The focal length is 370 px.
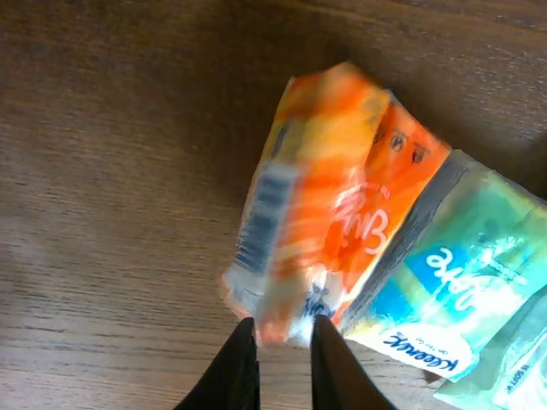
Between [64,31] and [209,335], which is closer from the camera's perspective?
[64,31]

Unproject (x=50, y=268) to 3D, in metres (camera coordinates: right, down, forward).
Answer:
(-0.093, 0.026, 0.158)

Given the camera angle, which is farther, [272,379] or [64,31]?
[272,379]

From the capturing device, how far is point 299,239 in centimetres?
10.0

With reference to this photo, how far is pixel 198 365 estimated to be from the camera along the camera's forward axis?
17.9 centimetres

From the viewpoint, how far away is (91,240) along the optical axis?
0.151 m

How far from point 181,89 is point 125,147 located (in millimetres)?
30

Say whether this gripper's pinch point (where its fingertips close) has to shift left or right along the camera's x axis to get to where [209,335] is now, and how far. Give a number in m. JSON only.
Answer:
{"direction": "left", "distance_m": 0.032}

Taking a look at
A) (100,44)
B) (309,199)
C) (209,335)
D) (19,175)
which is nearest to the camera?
(309,199)

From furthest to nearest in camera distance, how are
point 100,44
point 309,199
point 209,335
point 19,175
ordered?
point 209,335 > point 19,175 > point 100,44 > point 309,199

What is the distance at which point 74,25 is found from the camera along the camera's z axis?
0.388 feet

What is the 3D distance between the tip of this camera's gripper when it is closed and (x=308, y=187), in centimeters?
3.9

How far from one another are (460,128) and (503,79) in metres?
0.020

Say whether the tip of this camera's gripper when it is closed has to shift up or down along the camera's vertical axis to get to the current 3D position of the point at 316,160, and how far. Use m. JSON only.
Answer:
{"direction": "up", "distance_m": 0.046}

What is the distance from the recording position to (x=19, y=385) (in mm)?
188

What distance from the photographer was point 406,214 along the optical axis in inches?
4.31

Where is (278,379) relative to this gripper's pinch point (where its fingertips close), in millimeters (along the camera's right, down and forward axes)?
(0, 52, 86)

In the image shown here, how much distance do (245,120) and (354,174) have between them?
0.154 ft

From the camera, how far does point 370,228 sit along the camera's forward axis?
0.109 metres

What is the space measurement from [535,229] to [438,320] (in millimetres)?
41

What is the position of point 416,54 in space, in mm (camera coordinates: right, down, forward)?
(47, -49, 118)

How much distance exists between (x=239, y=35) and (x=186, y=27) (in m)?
0.017

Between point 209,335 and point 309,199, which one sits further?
point 209,335

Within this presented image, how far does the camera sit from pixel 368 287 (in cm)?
11.8

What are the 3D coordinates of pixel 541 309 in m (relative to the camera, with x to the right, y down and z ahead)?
(0.095, 0.037, 0.126)

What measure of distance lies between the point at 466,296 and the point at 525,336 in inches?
1.57

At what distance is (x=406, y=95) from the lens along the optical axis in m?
0.123
